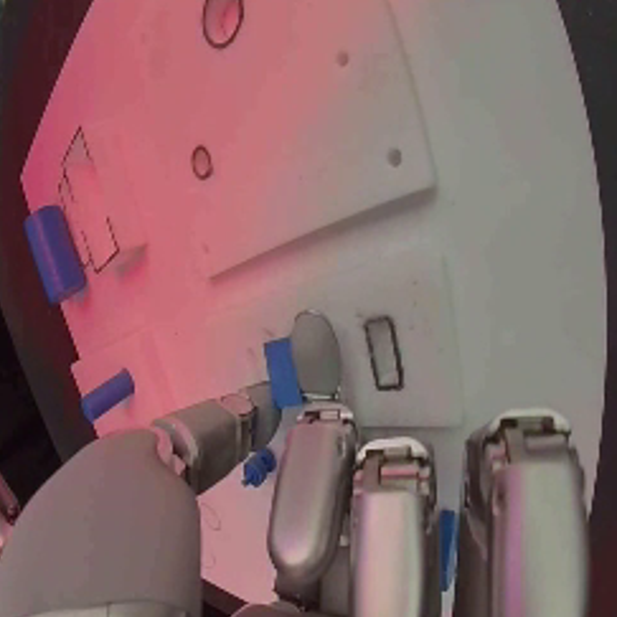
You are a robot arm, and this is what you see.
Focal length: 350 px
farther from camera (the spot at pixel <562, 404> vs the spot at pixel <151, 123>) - The spot at pixel <151, 123>
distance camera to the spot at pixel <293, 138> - 12.6 cm
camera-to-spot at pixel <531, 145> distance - 9.4 cm
